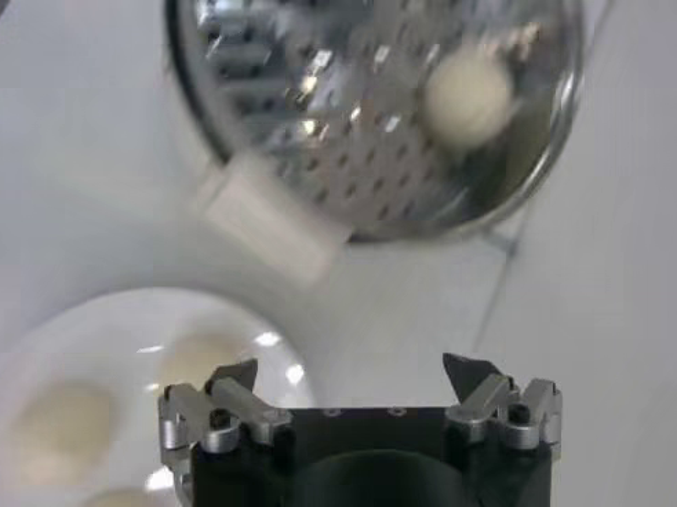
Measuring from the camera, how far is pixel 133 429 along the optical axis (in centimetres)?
41.3

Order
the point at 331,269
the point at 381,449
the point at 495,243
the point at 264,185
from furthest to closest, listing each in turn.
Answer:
the point at 495,243 → the point at 331,269 → the point at 264,185 → the point at 381,449

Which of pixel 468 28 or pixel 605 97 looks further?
pixel 605 97

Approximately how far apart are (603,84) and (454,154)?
0.387 metres

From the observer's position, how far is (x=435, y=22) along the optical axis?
0.365 meters

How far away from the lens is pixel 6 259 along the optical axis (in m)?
0.372

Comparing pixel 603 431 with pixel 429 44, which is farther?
pixel 603 431

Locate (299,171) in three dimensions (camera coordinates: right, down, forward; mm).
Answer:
(-28, -59, 331)

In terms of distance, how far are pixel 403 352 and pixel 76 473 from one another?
1.155 ft

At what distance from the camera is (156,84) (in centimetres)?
42.0

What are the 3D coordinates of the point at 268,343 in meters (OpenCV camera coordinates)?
(-0.070, 0.090, 0.450)

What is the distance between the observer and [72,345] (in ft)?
1.248

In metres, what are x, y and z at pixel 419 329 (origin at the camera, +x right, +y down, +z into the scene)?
(0.098, 0.093, 0.551)

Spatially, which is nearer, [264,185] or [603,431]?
[264,185]

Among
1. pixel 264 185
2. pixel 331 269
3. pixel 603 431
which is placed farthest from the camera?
pixel 603 431

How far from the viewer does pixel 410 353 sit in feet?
1.791

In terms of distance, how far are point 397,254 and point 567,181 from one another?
277 mm

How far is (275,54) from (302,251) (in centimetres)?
14.5

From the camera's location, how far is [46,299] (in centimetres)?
38.5

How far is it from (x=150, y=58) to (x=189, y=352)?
27.6 cm

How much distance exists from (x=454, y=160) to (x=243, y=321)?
245 millimetres

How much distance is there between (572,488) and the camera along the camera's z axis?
0.667 meters

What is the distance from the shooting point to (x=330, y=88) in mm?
339
